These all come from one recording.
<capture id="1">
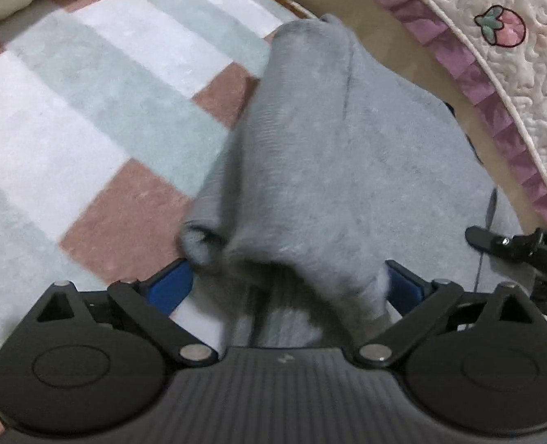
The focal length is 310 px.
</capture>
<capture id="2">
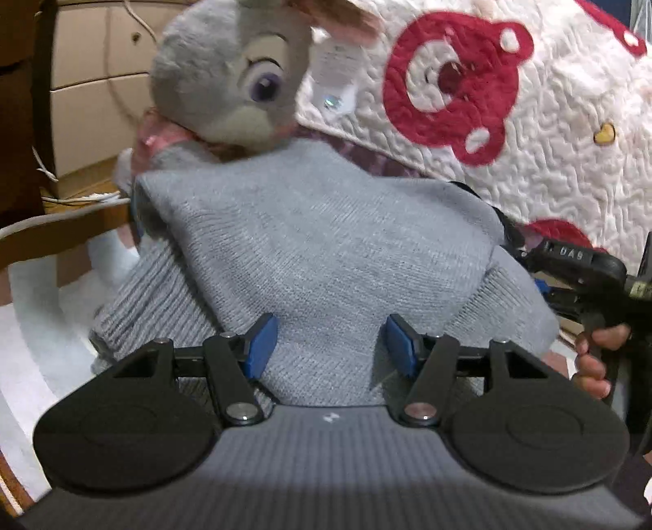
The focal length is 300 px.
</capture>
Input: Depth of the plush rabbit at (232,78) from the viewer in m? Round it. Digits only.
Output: 0.25
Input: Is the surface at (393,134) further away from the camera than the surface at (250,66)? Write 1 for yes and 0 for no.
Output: 1
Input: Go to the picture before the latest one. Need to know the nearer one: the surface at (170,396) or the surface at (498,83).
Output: surface at (170,396)
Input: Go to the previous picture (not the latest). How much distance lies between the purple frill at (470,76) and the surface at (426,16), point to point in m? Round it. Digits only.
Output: 0.11
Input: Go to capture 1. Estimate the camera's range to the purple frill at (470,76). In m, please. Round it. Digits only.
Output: 0.32
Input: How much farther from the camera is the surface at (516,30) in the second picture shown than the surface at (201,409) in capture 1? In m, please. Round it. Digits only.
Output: 0.23
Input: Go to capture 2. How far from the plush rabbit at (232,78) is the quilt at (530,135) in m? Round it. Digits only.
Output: 0.39
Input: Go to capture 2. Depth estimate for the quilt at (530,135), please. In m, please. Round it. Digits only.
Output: 0.34
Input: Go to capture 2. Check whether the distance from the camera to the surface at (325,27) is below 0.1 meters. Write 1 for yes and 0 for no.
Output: 0
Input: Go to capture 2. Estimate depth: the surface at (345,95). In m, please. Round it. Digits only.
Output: 0.29
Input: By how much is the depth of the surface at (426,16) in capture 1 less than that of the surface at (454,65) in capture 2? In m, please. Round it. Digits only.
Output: 0.06
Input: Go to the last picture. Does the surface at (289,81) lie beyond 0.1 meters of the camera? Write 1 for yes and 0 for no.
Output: 1
